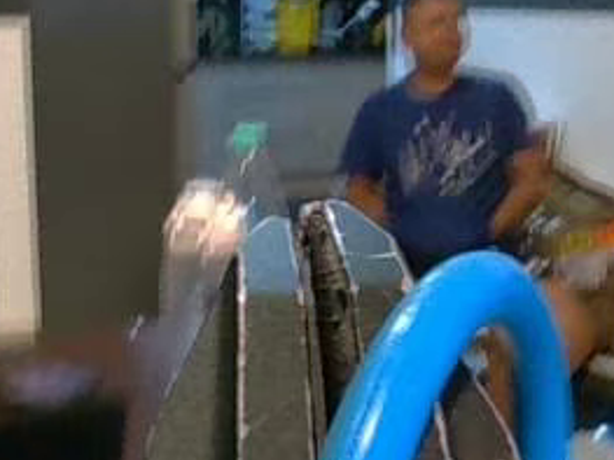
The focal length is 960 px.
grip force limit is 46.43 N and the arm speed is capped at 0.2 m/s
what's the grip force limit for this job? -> 46.43 N
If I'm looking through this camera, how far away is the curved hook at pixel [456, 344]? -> 7.4 cm.
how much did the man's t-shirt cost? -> i can't tell what the shirt cost just from a photo.
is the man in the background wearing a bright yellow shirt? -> no, it's dark blue
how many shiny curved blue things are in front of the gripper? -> just one
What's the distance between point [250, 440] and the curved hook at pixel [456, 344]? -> 1.7 cm.
